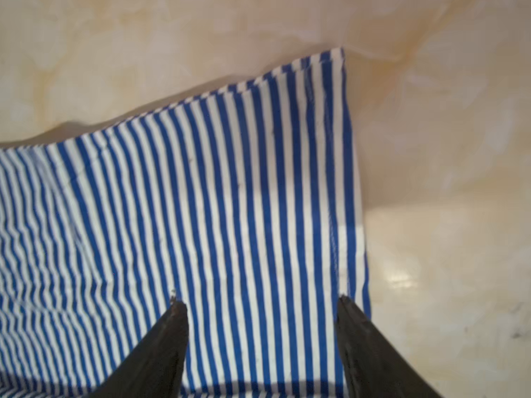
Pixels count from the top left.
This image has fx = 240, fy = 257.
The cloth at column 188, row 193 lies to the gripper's left.
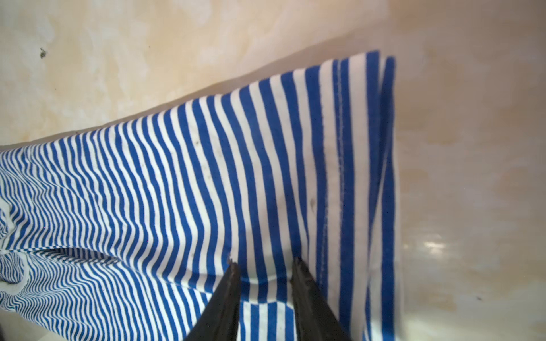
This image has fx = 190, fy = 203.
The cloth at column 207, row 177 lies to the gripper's left.
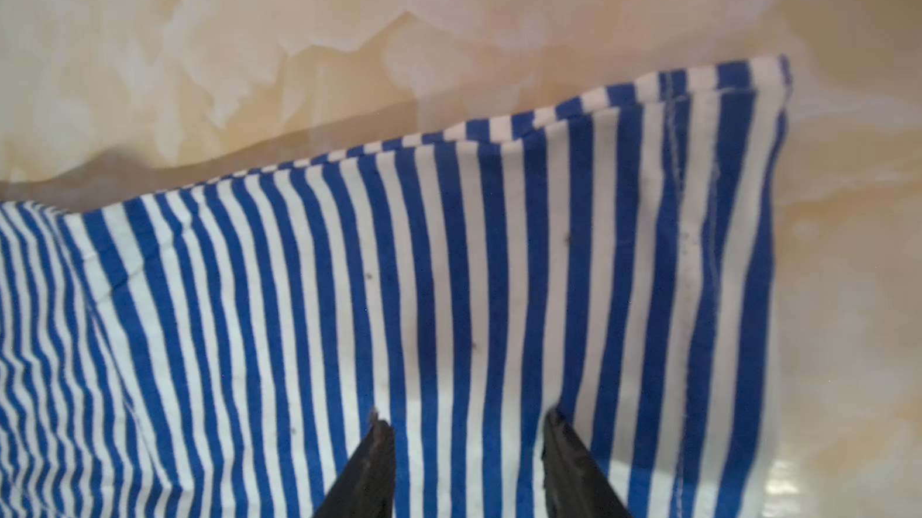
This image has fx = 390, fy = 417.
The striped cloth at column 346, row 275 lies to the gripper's left.
